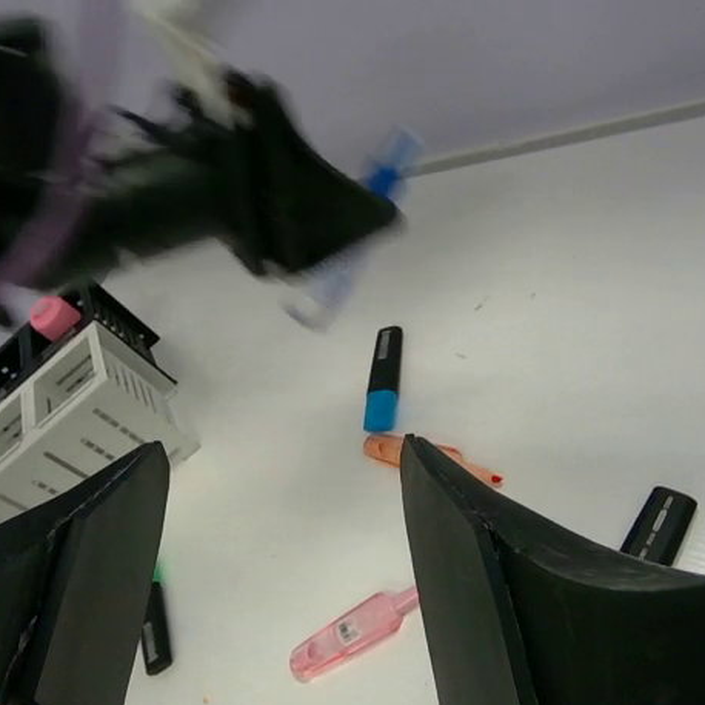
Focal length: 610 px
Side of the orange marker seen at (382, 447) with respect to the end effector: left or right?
For the orange marker seen at (382, 447), it's right.
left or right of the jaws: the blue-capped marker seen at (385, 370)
Should be right.
